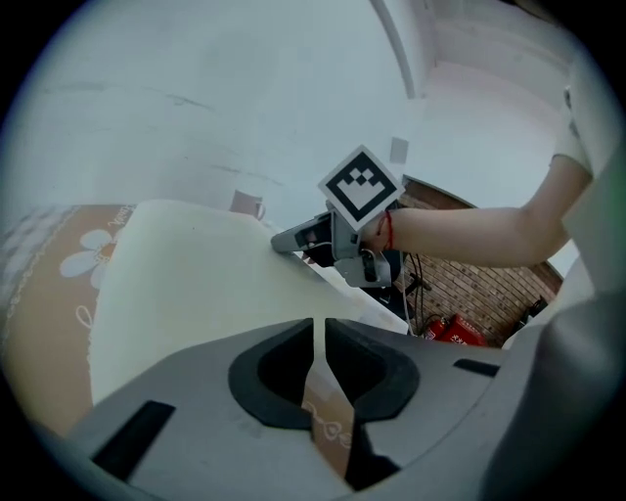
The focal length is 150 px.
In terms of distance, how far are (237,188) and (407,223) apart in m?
0.499

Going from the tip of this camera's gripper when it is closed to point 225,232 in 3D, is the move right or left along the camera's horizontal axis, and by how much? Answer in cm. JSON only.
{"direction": "left", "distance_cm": 14.5}

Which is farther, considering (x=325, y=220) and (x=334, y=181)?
(x=325, y=220)

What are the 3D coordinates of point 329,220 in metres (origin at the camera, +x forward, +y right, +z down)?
(0.171, 0.016, -0.033)

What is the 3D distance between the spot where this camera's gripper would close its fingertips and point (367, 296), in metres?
0.258

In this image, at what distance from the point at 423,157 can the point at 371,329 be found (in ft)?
5.218

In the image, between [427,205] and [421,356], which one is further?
[427,205]

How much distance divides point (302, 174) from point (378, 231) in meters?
0.552

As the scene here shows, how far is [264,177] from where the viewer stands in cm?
49.2

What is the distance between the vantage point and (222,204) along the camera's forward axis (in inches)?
17.08

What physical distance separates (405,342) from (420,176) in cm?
151.9

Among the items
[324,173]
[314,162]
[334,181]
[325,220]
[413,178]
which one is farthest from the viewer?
[413,178]

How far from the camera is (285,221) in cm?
68.2

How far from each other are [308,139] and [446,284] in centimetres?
161.4

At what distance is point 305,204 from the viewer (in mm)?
721

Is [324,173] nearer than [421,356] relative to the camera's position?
No

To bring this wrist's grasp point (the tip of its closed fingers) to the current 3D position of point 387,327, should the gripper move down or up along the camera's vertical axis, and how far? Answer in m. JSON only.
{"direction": "down", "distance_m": 0.103}

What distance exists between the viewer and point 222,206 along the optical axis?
1.432 feet

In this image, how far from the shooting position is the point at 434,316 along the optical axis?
3.879ft

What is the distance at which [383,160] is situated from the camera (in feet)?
3.558

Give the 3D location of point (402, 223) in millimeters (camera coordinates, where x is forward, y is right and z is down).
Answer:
(163, 106, -31)

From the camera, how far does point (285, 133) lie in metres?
0.445

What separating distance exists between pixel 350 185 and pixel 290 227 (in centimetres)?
61.4

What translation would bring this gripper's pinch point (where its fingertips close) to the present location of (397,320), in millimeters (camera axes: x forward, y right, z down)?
(177, 176, 107)

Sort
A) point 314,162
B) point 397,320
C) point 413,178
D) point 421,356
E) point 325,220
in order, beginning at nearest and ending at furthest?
point 421,356 → point 325,220 → point 397,320 → point 314,162 → point 413,178

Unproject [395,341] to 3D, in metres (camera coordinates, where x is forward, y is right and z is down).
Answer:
(0.063, 0.041, 0.048)

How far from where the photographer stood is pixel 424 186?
1.179 m
